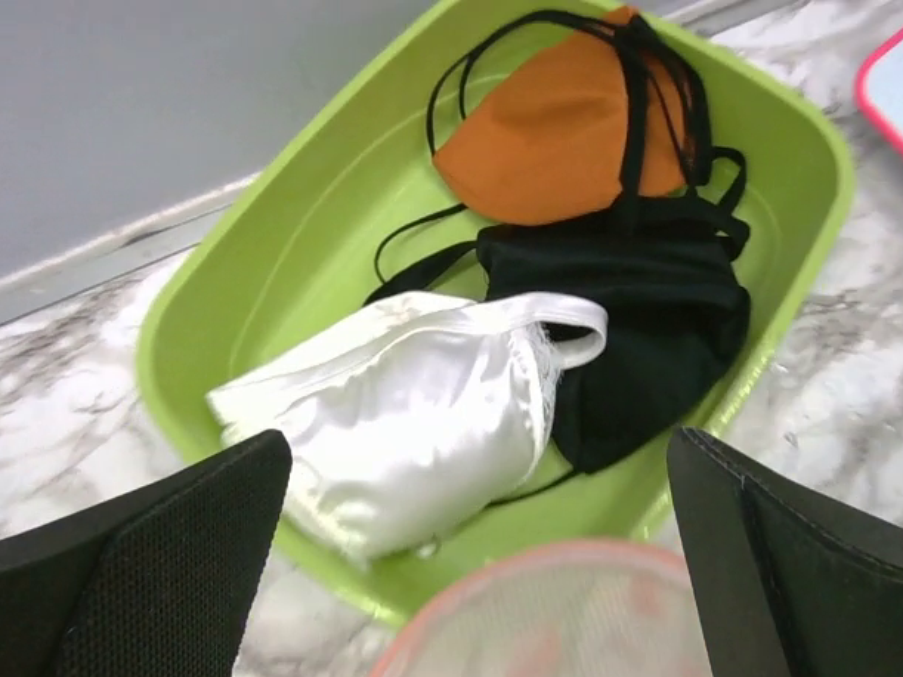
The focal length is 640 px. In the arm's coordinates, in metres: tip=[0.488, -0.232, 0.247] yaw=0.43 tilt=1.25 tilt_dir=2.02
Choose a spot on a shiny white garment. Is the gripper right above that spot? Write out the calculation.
Shiny white garment: at (408, 399)
Spot straight below the gripper: (512, 543)
Gap right in the picture ≈ -0.045 m
Gap up in the picture ≈ 0.059 m
Picture right, in the arm's axes = (cos(yaw), sin(yaw)) = (cos(0.43), sin(0.43)) = (0.909, 0.417)
Picture up, in the arm's axes = (-sin(yaw), cos(yaw)) = (-0.417, 0.909)
Move = gap right * picture right + gap up * picture up = -0.045 * (0.909, 0.417) + 0.059 * (-0.417, 0.909) = (-0.066, 0.035) m
New position = tip + move = (0.488, -0.232) + (-0.066, 0.035) = (0.422, -0.197) m
Length of the move = sqrt((-0.066)^2 + 0.035^2) = 0.075 m
Lined up (within 0.02 m)? 0.075 >= 0.02, so no
